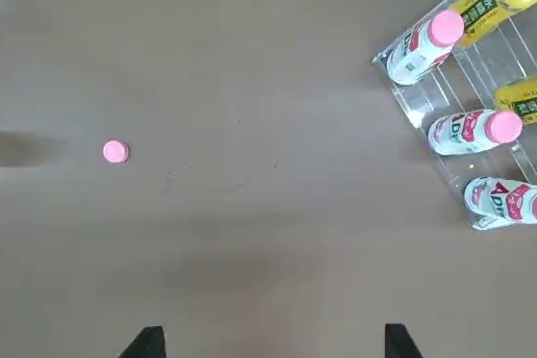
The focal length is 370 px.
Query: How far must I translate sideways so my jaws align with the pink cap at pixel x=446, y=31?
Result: Right 18 centimeters
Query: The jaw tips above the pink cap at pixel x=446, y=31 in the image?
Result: No
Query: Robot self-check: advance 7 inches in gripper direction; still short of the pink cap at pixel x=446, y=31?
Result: Yes
